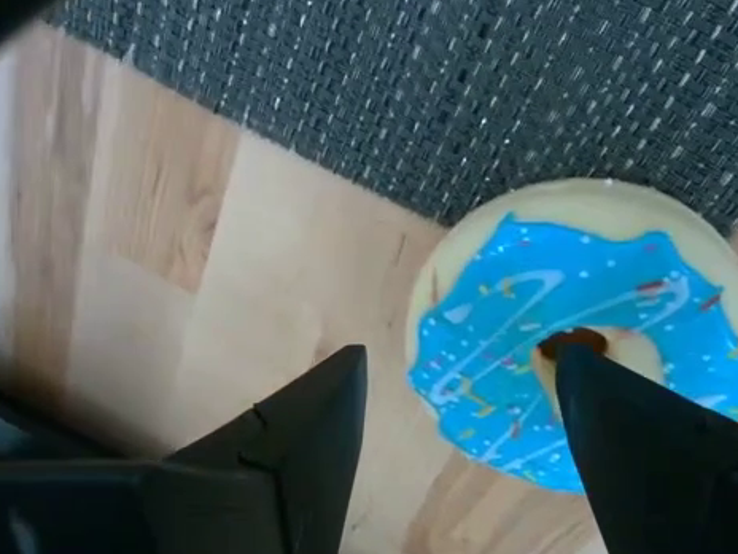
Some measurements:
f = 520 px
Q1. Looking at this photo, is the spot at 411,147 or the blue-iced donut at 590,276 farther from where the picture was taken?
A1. I'd go with the spot at 411,147.

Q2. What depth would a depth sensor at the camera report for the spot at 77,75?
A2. 16.1 centimetres.

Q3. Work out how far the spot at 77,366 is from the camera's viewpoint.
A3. I'd say 23.2 centimetres.

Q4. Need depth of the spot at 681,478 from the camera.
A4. The depth is 5.9 centimetres.

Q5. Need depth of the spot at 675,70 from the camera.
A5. Roughly 10.5 centimetres from the viewpoint.

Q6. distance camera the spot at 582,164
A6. Maybe 12.0 centimetres.

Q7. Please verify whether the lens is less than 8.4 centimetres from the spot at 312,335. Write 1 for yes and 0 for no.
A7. 0

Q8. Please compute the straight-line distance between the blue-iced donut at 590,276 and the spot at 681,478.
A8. roughly 5.0 centimetres

